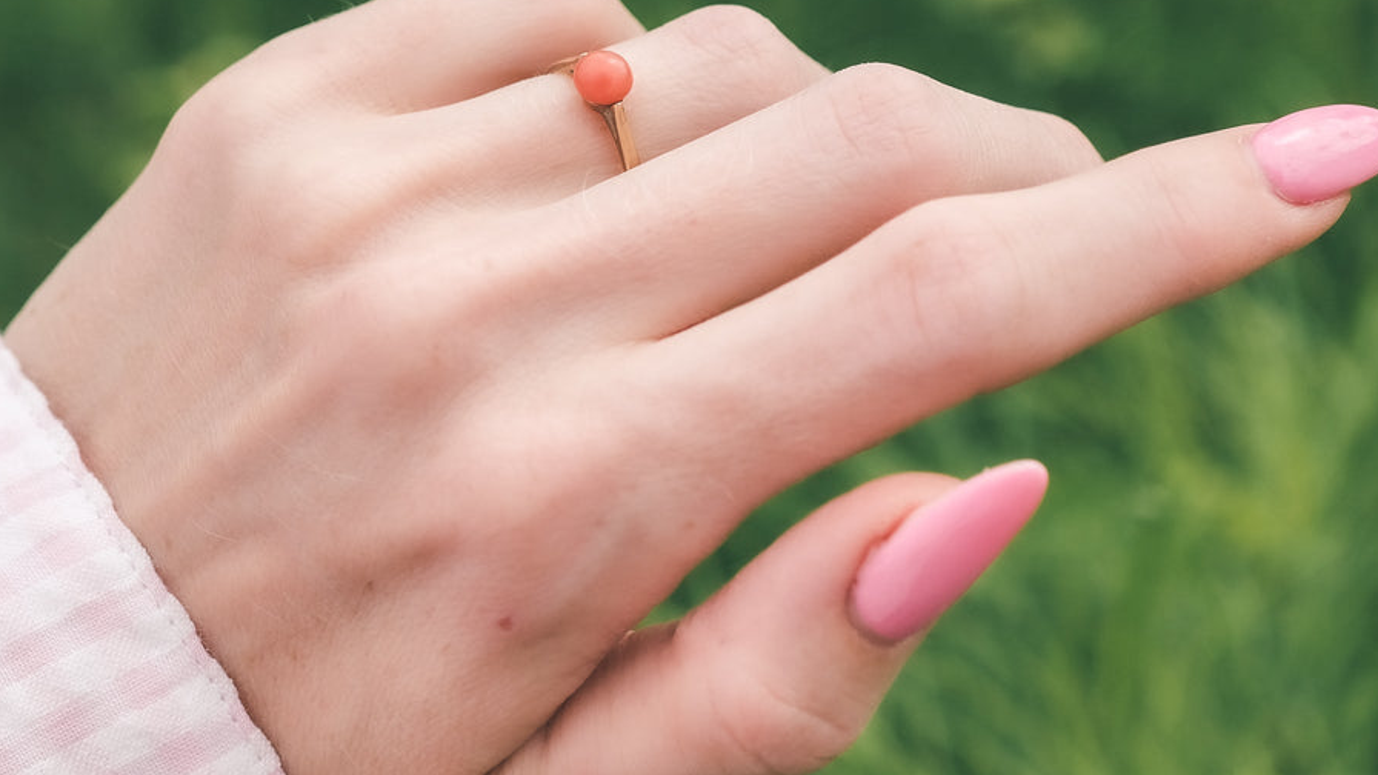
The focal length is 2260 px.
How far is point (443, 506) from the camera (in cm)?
25.1
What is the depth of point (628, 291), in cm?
25.8
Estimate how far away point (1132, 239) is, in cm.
25.2
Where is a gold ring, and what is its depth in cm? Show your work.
Position in the image: (605, 94)
Opposite edges: (585, 51), (637, 163)
Span in the image = √((637 - 585)² + (163 - 51)²) = 123 px
Real span ≈ 1.5 cm
Depth = focal length × real span / span in the image = 2260 × 1.5 / 123 = 27.6 cm
